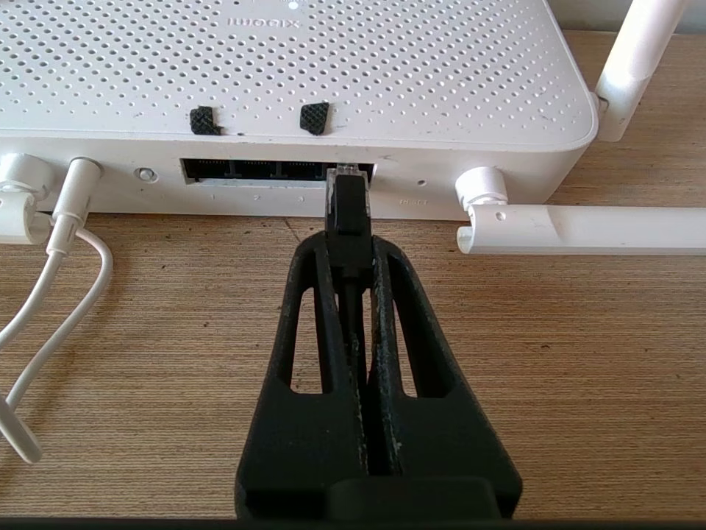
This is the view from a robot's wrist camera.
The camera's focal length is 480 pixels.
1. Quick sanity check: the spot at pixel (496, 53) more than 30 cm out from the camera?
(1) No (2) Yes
1
